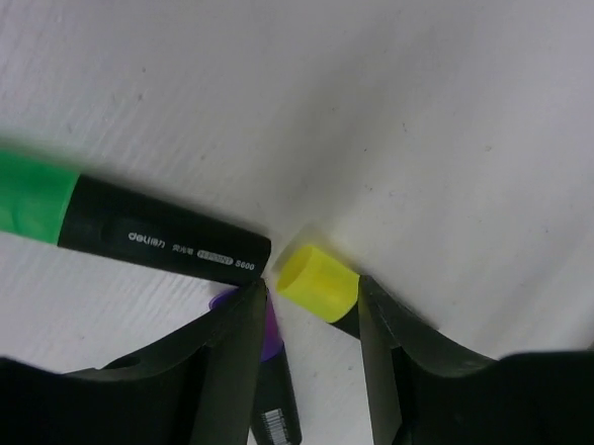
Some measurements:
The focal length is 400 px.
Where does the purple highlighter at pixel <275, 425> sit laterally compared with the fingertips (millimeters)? Looks like 20 mm left.
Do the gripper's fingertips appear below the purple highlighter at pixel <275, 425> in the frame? No.
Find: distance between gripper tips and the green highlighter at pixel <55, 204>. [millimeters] That's about 90 mm.
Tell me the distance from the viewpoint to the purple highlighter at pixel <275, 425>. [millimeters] It's about 201 mm away.
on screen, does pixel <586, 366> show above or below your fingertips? In the picture, pixel <586, 366> is below the fingertips.
